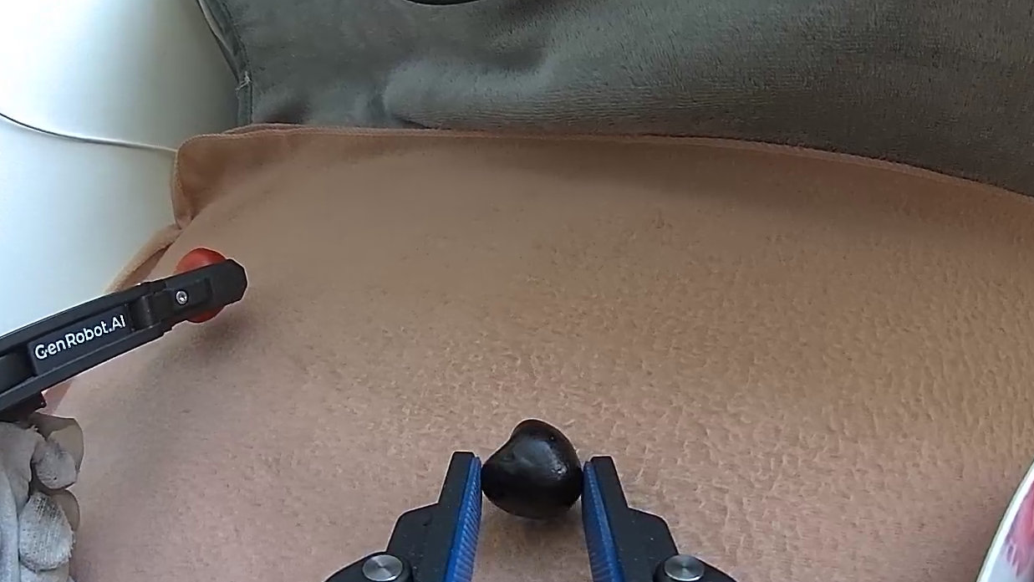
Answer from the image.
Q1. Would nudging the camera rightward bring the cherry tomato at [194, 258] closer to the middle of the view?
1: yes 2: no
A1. 2

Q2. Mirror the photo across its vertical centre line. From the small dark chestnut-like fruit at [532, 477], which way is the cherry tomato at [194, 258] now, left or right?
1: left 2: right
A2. 2

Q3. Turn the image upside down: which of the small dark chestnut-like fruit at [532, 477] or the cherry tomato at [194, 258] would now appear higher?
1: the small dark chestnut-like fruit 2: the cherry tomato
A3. 1

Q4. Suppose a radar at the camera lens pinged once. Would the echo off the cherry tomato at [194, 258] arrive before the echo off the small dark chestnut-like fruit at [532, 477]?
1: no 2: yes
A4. 1

